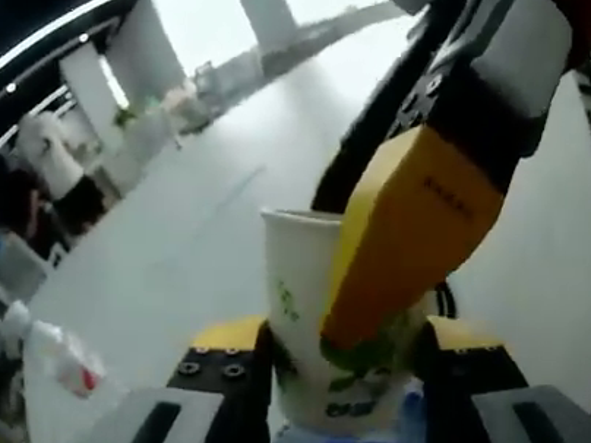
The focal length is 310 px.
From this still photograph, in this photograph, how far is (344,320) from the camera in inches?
2.77

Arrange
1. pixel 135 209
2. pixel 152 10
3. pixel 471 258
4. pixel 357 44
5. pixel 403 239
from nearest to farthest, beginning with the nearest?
pixel 403 239
pixel 471 258
pixel 135 209
pixel 357 44
pixel 152 10

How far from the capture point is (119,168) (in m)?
2.50

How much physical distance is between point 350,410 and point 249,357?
39 mm

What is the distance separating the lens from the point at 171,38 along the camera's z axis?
3666 mm

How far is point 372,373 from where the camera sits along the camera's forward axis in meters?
0.09

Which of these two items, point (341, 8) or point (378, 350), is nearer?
point (378, 350)

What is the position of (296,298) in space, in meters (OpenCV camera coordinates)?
(0.000, 0.022, 0.086)

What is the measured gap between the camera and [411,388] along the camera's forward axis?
16.9cm

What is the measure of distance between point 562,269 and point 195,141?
112.2 centimetres

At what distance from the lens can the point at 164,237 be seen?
56.9 centimetres

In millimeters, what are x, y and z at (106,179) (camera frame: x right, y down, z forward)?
(-1818, -342, 2537)

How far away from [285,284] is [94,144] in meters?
5.97

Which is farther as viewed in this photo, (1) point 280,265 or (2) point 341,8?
(2) point 341,8

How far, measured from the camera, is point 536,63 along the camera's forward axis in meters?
0.05

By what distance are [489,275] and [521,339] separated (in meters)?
0.07

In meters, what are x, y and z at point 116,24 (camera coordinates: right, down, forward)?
(-3.475, -3.394, 4.128)

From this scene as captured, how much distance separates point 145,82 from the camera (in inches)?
192.67

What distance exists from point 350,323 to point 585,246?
26.4 centimetres

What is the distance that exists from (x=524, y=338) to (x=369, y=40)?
1.49m

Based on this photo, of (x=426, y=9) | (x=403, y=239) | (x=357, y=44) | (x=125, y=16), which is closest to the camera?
(x=403, y=239)

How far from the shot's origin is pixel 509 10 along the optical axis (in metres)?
0.05

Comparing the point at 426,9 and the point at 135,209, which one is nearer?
the point at 426,9
